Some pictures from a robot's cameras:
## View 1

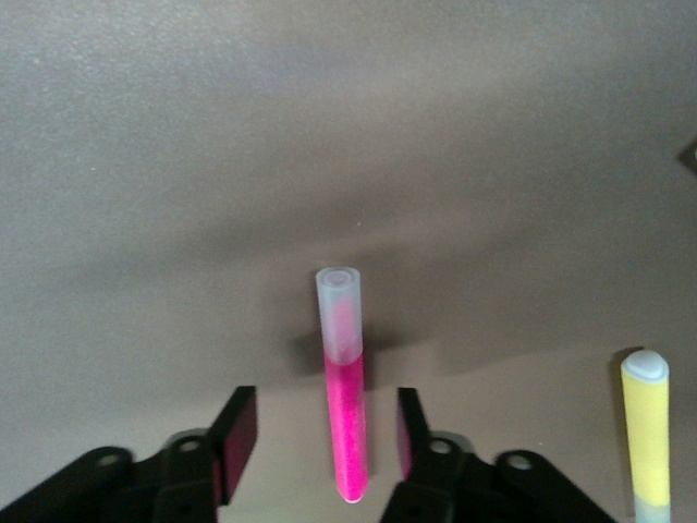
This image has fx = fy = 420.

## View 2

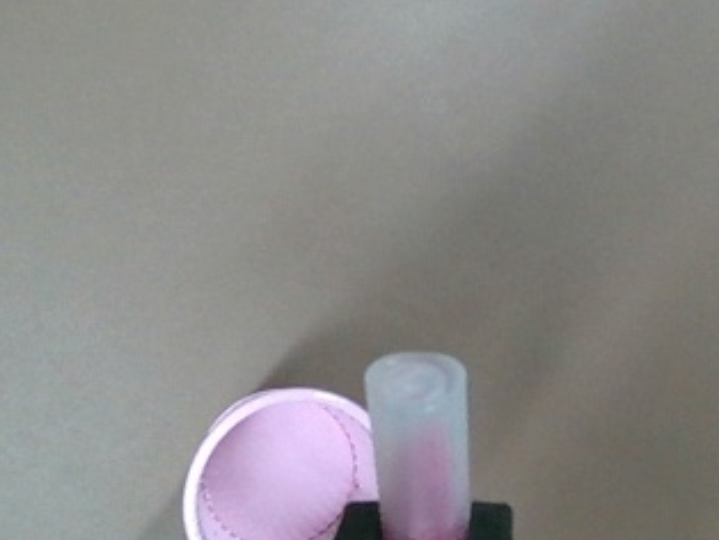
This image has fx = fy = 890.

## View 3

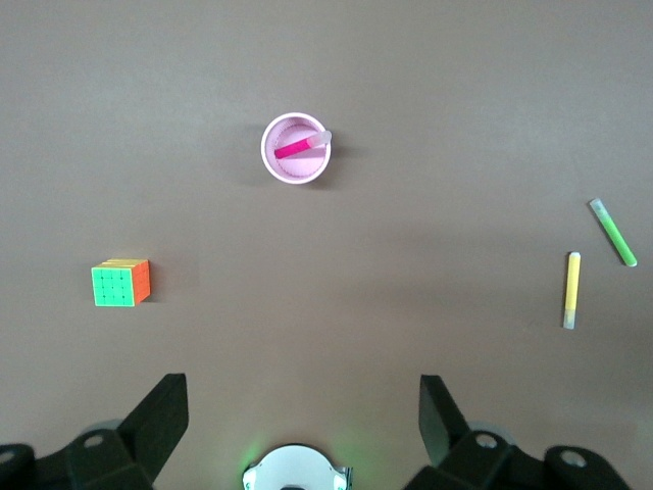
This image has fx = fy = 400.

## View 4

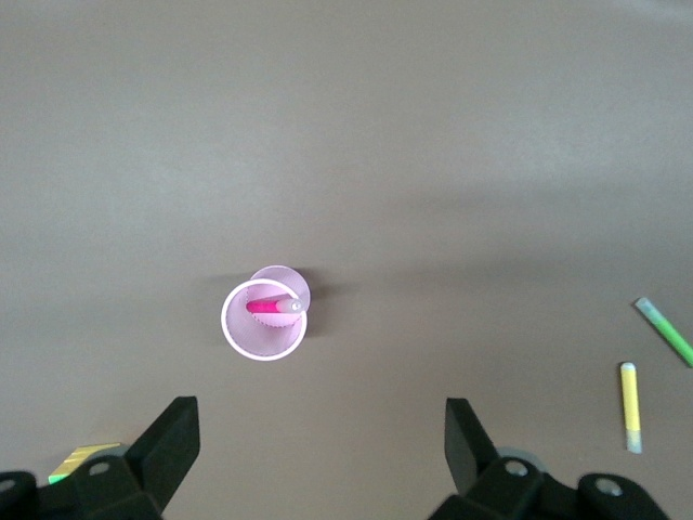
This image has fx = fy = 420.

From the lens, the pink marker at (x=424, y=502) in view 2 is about fifteen centimetres away.
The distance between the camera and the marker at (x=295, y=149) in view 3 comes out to fifty-five centimetres.
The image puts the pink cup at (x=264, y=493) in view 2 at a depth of forty-six centimetres.
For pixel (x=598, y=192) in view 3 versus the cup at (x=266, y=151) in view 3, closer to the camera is the cup at (x=266, y=151) in view 3.
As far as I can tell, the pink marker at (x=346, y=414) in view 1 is eighteen centimetres from the camera.
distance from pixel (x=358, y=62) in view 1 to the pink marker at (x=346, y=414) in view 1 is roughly fourteen centimetres
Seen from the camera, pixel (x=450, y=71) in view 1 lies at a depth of twelve centimetres.
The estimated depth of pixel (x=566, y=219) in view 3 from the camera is sixty-four centimetres.
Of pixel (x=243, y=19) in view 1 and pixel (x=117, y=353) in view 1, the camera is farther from pixel (x=117, y=353) in view 1.
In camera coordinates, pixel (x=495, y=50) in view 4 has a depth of fifty centimetres.
